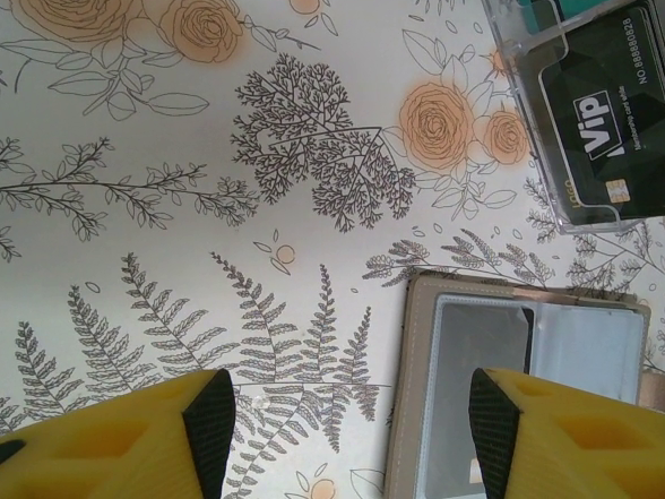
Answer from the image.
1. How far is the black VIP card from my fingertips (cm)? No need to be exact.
Approximately 18 centimetres.
